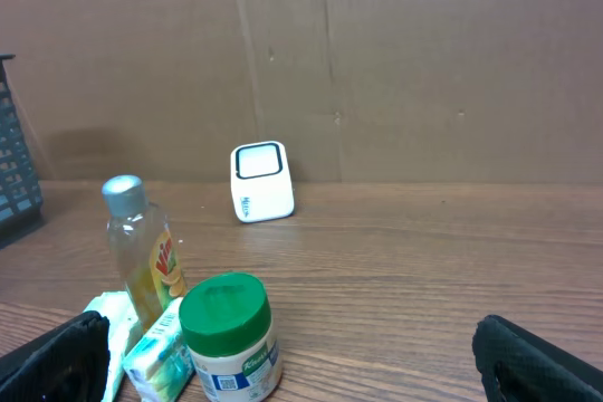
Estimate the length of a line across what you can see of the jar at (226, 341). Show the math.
Physical span ≈ 6.3 cm
Edge pixels: (188, 350), (274, 330)
Span in pixels = √((274 − 188)² + (350 − 330)²) = 88 px
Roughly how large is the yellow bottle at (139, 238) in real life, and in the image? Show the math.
Physical span ≈ 12.6 cm
Edge pixels: (121, 175), (161, 312)
Span in pixels = √((161 − 121)² + (312 − 175)²) = 143 px
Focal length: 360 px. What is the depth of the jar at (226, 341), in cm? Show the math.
Depth = focal length × physical span ÷ span in pixels = 360 × 6.3 ÷ 88 = 25.8 cm
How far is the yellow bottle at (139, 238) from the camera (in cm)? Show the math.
Depth = focal length × physical span ÷ span in pixels = 360 × 12.6 ÷ 143 = 31.7 cm
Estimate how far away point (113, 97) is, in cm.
73.8
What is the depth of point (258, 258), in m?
0.466
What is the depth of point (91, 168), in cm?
84.7
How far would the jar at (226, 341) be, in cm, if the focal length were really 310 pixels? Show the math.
Depth = focal length × physical span ÷ span in pixels = 310 × 6.3 ÷ 88 = 22.2 cm
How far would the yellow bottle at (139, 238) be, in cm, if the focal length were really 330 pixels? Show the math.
Depth = focal length × physical span ÷ span in pixels = 330 × 12.6 ÷ 143 = 29.1 cm
